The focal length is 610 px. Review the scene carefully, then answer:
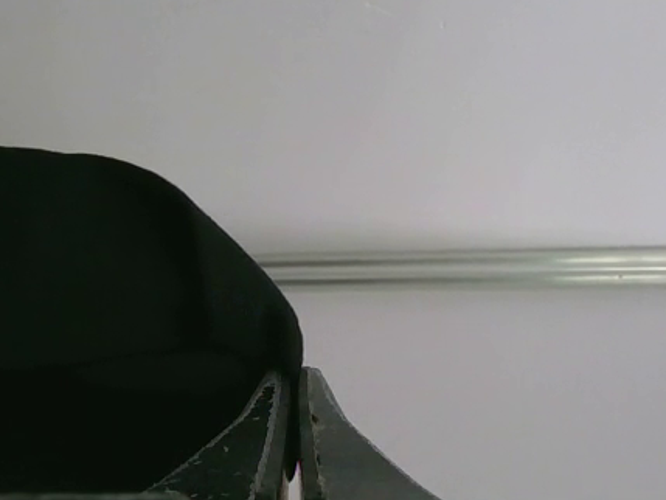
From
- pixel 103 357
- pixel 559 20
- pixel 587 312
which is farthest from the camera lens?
pixel 587 312

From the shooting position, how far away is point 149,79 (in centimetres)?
53.2

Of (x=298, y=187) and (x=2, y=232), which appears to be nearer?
(x=2, y=232)

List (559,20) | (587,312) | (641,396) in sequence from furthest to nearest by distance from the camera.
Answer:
1. (587,312)
2. (641,396)
3. (559,20)

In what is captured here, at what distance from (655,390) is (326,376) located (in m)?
0.306

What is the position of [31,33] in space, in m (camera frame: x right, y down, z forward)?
(-0.249, -0.179, 0.504)

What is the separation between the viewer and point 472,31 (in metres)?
0.502

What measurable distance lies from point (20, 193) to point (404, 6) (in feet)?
1.234

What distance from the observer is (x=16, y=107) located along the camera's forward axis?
553 millimetres

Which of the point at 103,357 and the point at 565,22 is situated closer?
the point at 103,357

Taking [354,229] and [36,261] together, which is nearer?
[36,261]

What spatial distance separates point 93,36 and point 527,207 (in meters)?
0.432

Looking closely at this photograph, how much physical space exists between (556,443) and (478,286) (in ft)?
0.620

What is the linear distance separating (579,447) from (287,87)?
0.405m

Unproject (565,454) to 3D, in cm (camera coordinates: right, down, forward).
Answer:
(20.4, 17.9, 52.6)

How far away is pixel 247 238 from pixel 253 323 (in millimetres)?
491

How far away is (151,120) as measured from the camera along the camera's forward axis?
1.838ft

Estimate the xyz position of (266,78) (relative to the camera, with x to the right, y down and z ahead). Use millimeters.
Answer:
(-57, -146, 530)

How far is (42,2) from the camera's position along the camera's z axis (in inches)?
19.14

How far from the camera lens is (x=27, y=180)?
0.191 m

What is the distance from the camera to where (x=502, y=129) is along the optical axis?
0.565 metres

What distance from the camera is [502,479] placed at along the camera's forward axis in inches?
20.11

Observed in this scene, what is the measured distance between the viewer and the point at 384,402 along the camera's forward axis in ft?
1.839
